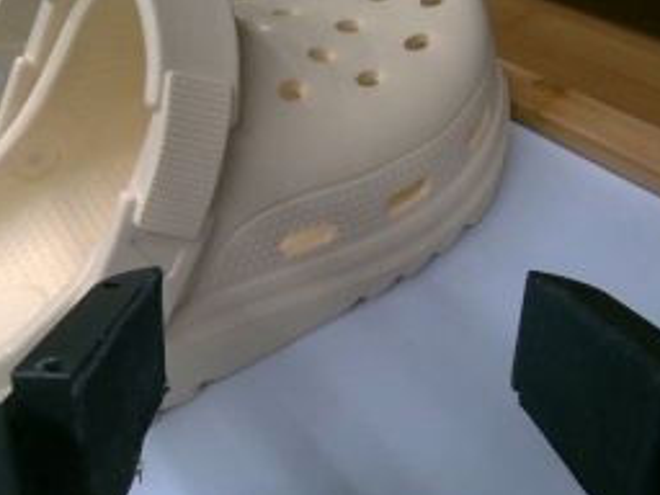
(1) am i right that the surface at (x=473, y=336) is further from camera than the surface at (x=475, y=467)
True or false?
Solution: true
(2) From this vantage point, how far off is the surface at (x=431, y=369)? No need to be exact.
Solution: 178 mm
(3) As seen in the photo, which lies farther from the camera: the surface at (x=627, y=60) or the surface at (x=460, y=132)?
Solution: the surface at (x=627, y=60)
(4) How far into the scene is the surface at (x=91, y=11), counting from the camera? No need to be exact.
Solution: 160 mm
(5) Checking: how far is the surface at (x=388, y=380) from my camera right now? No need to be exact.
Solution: 177 mm
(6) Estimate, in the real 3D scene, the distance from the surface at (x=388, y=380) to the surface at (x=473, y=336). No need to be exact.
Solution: 31 mm
